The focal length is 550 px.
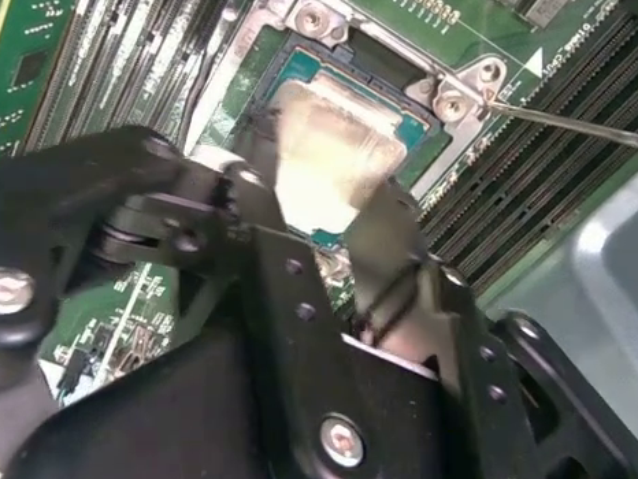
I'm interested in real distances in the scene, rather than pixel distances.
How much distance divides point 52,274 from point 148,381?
18mm

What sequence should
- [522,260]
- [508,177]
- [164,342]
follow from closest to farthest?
[508,177]
[522,260]
[164,342]

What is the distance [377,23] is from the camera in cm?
14.2

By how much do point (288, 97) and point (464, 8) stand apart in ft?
0.170

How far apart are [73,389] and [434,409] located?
19.3cm

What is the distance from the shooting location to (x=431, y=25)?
0.144 metres

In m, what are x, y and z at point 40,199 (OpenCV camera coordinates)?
(-0.040, -0.006, 0.076)

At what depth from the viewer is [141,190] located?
9.6cm

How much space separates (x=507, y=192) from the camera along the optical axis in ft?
0.575

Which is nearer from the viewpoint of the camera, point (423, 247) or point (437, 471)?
point (437, 471)

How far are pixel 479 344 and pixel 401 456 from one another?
0.032 metres

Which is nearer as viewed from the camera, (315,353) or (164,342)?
(315,353)

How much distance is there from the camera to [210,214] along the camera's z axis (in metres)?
0.101

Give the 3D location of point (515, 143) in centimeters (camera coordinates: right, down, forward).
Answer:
(5.9, -2.9, 16.4)

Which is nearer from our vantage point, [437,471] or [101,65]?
[437,471]

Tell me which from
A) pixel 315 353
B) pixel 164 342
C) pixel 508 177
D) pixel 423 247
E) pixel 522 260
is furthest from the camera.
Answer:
pixel 164 342

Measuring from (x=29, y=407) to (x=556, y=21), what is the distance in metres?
0.150

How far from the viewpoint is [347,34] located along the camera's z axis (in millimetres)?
143

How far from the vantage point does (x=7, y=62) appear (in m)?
0.118

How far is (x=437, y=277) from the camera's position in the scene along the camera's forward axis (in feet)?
0.406

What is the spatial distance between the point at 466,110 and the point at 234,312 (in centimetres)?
10.0

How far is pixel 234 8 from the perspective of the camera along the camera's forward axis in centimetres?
13.8

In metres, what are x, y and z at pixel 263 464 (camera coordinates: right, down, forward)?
(-0.006, 0.026, 0.063)
